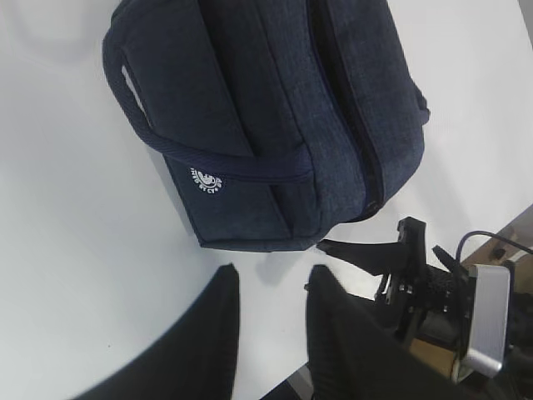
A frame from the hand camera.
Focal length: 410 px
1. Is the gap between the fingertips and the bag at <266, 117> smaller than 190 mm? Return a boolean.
True
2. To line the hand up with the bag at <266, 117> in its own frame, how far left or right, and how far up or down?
3 mm to the left, then 28 mm up
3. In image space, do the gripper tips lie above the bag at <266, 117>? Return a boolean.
False
